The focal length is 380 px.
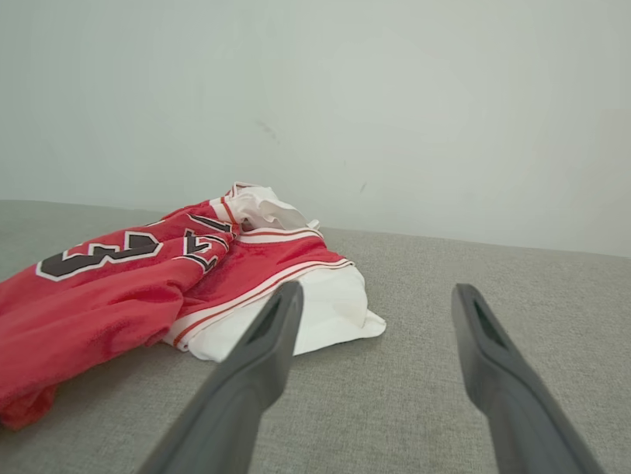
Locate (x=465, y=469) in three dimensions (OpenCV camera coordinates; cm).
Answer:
(7.4, 11.7, 18.0)

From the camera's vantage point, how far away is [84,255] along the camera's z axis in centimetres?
28.0

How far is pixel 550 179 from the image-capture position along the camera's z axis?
54.1 cm

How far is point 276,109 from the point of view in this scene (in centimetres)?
61.0

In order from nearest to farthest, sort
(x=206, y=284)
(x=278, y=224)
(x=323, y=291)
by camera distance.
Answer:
(x=323, y=291) < (x=206, y=284) < (x=278, y=224)

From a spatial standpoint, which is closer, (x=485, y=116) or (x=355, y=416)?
(x=355, y=416)

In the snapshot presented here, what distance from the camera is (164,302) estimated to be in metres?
0.25

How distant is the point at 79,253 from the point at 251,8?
43.9 centimetres

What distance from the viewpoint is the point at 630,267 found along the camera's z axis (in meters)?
0.37

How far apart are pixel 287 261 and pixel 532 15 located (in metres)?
0.46

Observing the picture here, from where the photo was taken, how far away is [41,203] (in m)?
0.55

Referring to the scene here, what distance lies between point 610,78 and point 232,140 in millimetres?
573

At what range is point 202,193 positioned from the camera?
0.71 meters

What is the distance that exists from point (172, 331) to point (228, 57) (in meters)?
0.47

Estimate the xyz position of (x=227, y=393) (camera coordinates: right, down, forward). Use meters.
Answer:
(-0.016, 0.028, 0.073)

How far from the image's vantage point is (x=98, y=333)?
0.21 m

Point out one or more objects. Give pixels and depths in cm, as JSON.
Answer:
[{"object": "garment", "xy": [79, 302], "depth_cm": 23.1}]

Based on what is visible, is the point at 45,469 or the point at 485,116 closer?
the point at 45,469
